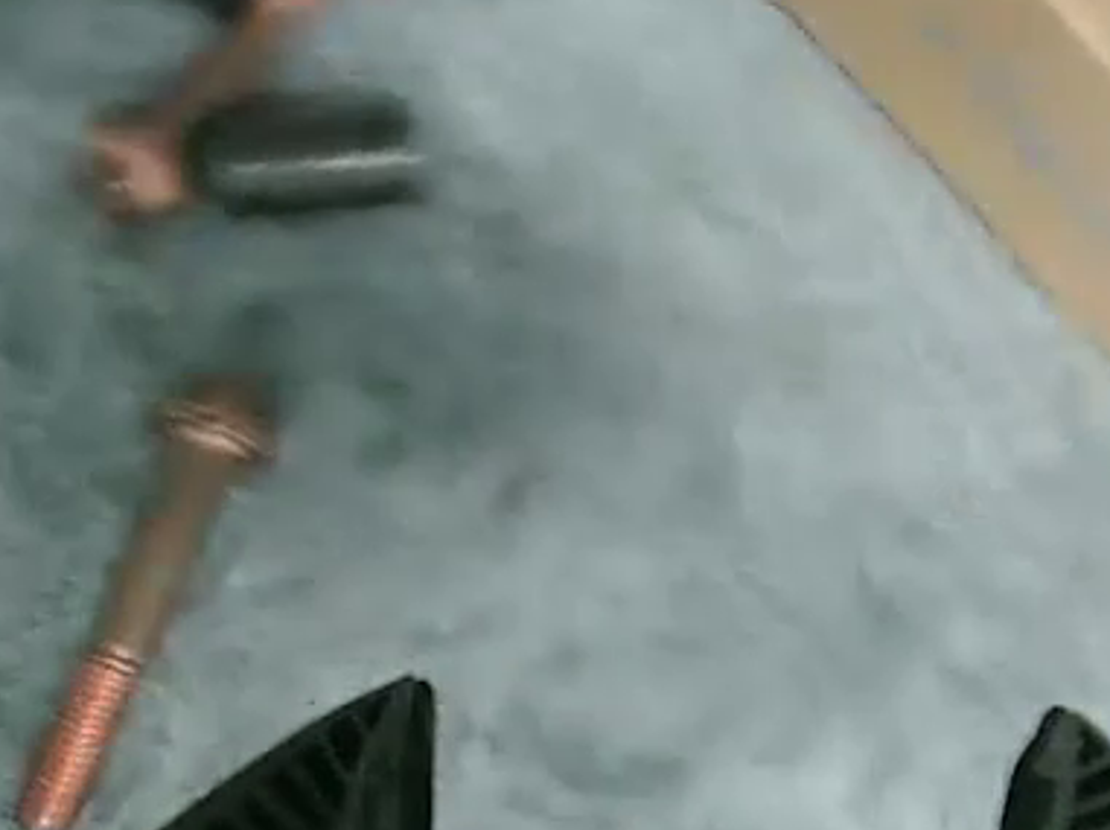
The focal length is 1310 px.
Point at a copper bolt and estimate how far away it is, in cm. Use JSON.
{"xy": [219, 435], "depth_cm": 21.6}
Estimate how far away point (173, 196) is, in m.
0.223
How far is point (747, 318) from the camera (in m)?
0.246
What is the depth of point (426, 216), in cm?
23.7
